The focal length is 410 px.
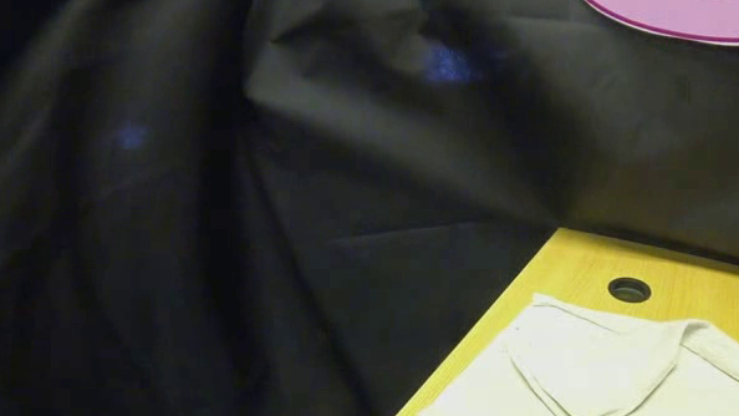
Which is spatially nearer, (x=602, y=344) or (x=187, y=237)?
(x=602, y=344)

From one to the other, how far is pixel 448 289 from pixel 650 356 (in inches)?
7.95

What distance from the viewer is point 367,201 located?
0.371m

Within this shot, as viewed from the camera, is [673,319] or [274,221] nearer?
[673,319]

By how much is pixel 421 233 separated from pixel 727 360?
285 mm

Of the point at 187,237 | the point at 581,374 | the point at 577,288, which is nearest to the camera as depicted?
the point at 581,374

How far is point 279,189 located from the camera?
393mm

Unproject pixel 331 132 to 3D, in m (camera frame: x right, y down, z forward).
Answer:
(-0.038, -0.077, 0.360)

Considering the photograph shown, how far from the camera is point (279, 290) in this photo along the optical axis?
413 mm

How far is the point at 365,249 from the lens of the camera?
0.385 meters

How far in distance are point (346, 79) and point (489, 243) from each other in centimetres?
21.3

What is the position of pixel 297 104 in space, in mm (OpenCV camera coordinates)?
(-74, -110, 364)

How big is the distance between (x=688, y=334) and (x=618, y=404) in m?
0.091

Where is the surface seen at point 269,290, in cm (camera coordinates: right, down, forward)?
(-11.1, 9.2, 41.3)

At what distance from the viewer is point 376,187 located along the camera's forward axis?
36.4 cm

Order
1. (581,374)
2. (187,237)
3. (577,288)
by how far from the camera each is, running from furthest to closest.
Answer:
1. (187,237)
2. (577,288)
3. (581,374)

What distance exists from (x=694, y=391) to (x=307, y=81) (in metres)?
0.410

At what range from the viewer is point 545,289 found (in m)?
0.289

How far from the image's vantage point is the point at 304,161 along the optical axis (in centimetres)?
37.9

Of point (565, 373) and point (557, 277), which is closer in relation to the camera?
point (565, 373)

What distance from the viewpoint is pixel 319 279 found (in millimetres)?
405

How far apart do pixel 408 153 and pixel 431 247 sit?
0.101 meters

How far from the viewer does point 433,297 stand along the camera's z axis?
36.8cm
